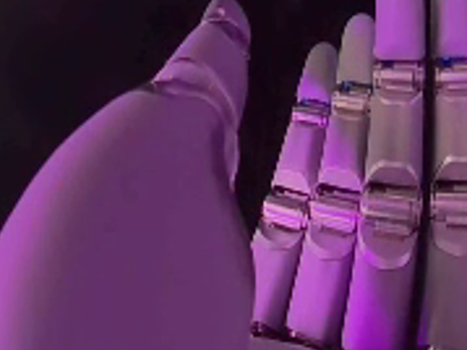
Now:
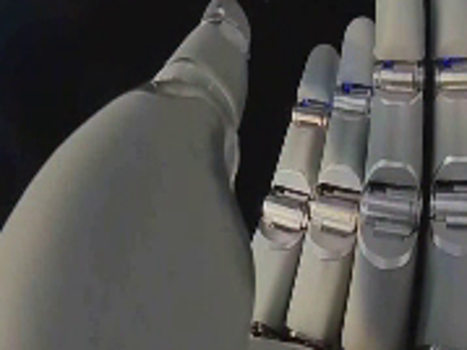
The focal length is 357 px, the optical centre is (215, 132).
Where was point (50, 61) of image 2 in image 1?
[77, 72]
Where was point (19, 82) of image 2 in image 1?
[46, 94]
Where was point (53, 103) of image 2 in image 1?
[82, 114]
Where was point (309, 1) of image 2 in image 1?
out of view
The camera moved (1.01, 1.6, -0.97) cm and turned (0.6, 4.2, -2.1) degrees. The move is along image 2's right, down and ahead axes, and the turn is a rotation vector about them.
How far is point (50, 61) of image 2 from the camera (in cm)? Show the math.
In image 1: (77, 72)
Lens distortion: too large to triangulate
Estimated depth: about 73.2 cm
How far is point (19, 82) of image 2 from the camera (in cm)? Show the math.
In image 1: (46, 94)
Lens distortion: too large to triangulate
Estimated depth: about 74.4 cm
